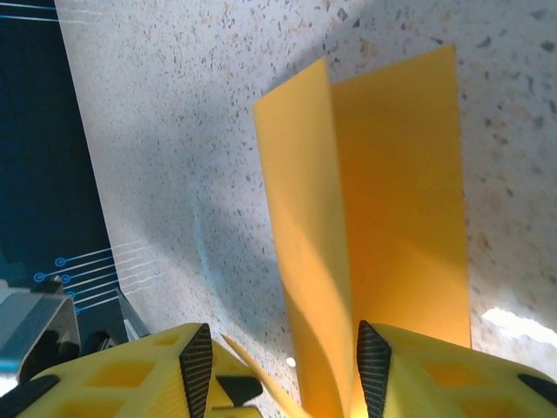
Question: From where the camera sits, does the spot at pixel (229, 225) lie nearer than the spot at pixel (379, 350)? Answer in JSON.
Answer: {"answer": false}

Question: Give the depth of the spot at pixel (299, 116) relative to the camera. Use millimeters. Answer in JSON.
Answer: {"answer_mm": 138}

Question: Distance between the spot at pixel (300, 297) and the spot at pixel (229, 225) please
Use millimeters. Answer in JSON.
Answer: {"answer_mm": 79}

Question: Estimate the distance between the camera and the spot at pixel (300, 297). Use millimeters. Answer in JSON.
Answer: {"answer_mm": 168}

Question: How far off is the spot at pixel (300, 399) from the spot at pixel (379, 350)? Use millimeters. Answer in JSON.
Answer: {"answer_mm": 151}

Question: Find the distance between the spot at pixel (486, 150) and the camera. Use millimeters. Answer in JSON.
Answer: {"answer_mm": 91}

Question: Find the depth of the spot at pixel (329, 171). Use millimeters. Answer in JSON.
Answer: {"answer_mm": 130}

